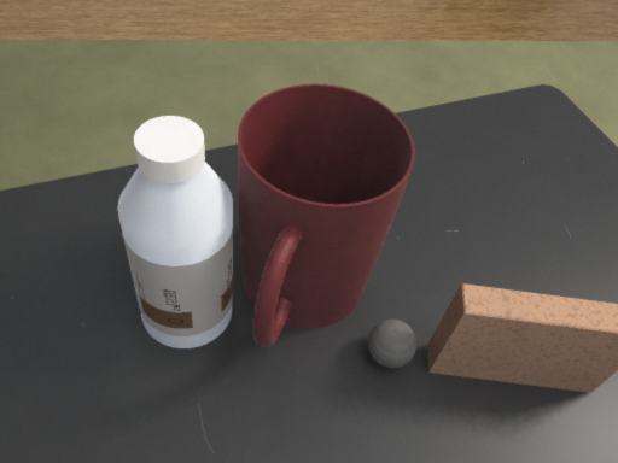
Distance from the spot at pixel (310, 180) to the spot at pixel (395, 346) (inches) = 4.7
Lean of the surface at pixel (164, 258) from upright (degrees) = 0
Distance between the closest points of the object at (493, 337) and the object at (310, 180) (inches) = 1.9
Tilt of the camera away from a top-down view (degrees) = 39
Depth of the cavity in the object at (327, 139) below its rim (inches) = 4.5
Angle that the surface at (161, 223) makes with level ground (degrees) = 62
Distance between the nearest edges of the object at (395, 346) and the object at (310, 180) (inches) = 0.8
